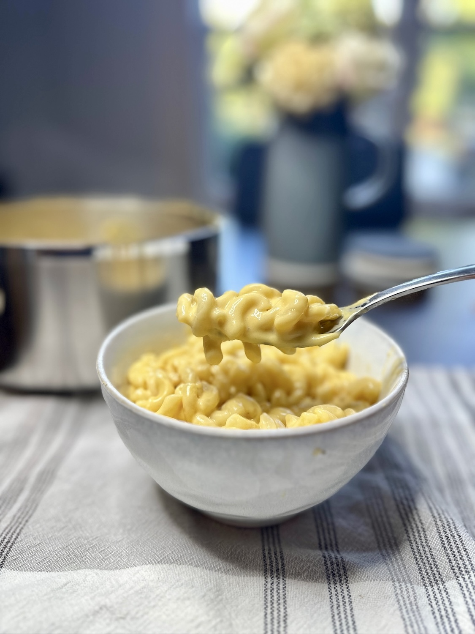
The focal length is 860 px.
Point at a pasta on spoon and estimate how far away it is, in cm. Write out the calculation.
Position in the image: (258, 319)
Opposite edges: (178, 318), (336, 321)
Size in the image = sqrt((336 - 178)^2 + (321 - 318)^2) = 158 px
True size: about 7.7 cm
Depth = focal length * true size / size in the image = 860 * 7.7 / 158 = 41.9 cm
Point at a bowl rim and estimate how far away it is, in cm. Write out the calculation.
Position in the image: (240, 432)
Opposite edges: (99, 376), (390, 404)
Size in the image = sqrt((390 - 99)^2 + (404 - 376)^2) = 292 px
True size: about 13.0 cm
Depth = focal length * true size / size in the image = 860 * 13.0 / 292 = 38.3 cm
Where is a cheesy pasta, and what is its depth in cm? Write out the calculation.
Position in the image: (249, 386)
Opposite edges: (127, 383), (378, 389)
Size in the image = sqrt((378 - 127)^2 + (389 - 383)^2) = 251 px
True size: about 13.2 cm
Depth = focal length * true size / size in the image = 860 * 13.2 / 251 = 45.2 cm
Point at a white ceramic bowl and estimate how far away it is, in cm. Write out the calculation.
Position in the image: (249, 455)
Opposite edges: (115, 422), (381, 442)
Size in the image = sqrt((381 - 115)^2 + (442 - 422)^2) = 267 px
True size: about 12.0 cm
Depth = focal length * true size / size in the image = 860 * 12.0 / 267 = 38.7 cm
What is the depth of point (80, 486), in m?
0.463
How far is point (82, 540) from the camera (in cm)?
42.3
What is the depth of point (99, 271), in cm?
53.2
